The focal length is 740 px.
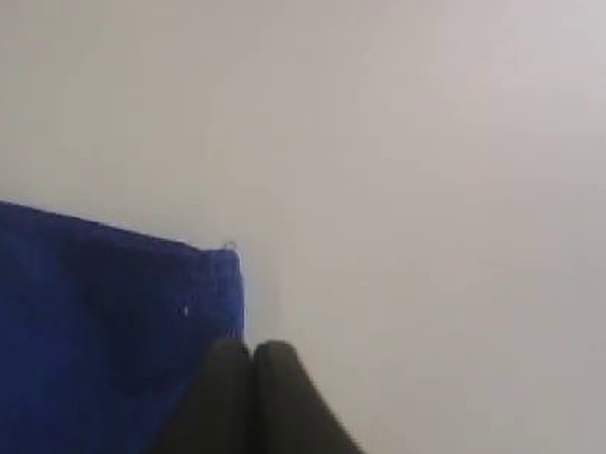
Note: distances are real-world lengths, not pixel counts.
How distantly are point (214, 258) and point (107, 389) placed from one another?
45mm

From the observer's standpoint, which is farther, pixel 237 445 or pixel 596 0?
pixel 596 0

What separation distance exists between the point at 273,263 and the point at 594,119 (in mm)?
118

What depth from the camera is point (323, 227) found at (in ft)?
0.721

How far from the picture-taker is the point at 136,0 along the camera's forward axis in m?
0.218

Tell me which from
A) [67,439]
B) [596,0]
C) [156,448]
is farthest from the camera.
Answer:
[596,0]

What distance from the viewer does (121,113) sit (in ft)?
0.691

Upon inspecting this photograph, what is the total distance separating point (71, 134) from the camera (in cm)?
20.6

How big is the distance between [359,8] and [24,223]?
122mm

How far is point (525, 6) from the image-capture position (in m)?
0.251

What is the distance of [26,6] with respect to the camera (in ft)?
0.686

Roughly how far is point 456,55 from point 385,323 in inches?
3.52

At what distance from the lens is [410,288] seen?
0.224 meters

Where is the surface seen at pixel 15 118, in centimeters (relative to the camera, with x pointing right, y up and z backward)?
(-8.1, 3.0, -20.3)

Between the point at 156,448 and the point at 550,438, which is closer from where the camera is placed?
the point at 156,448

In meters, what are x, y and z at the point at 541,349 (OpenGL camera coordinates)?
(0.071, -0.036, -0.230)

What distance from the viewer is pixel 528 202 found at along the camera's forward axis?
23.8 centimetres

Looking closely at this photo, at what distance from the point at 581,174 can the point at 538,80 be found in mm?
33

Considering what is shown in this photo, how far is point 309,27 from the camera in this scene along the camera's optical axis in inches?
9.05

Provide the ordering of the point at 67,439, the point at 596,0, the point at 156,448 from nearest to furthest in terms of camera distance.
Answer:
the point at 156,448 < the point at 67,439 < the point at 596,0

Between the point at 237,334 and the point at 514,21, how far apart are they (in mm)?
137

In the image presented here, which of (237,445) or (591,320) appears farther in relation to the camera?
(591,320)

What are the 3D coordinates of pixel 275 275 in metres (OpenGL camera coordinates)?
(-0.008, -0.014, -0.214)
